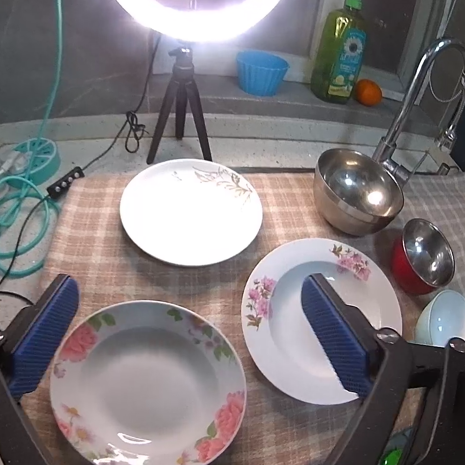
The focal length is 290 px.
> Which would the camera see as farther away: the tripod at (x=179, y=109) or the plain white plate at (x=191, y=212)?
The tripod.
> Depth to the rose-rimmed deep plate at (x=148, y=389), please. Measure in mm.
About 230 mm.
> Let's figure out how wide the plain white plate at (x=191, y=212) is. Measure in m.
About 0.181 m.
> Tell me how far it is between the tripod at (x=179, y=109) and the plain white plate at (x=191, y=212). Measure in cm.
About 19.9 cm.
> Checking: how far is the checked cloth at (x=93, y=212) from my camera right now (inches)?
About 15.1 in.
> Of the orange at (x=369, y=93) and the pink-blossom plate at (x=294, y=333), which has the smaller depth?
The pink-blossom plate.
